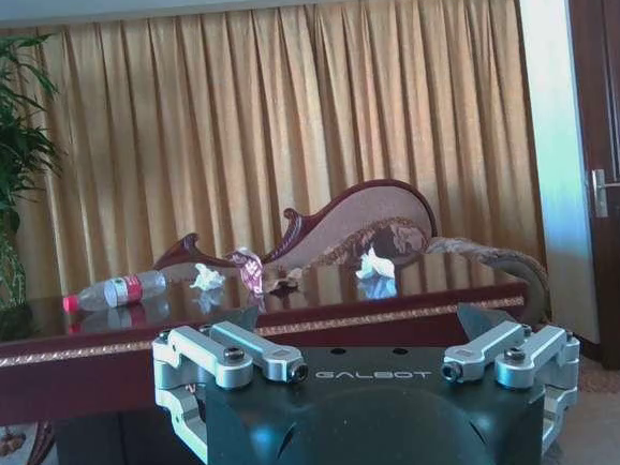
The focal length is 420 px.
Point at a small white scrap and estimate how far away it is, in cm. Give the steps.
Pixel: (208, 279)
Edge pixels: (197, 276), (223, 282)
Size in pixels = sqrt((223 - 197)^2 + (282 - 276)^2) = 27 px
Physical size ≈ 6.3 cm
Depth = focal length * physical size / size in pixels = 420 * 6.3 / 27 = 98.0 cm
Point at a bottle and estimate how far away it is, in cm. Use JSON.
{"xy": [111, 293], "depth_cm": 90.5}
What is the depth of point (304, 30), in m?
2.85
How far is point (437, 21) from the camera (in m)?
2.94
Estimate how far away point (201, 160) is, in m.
2.86
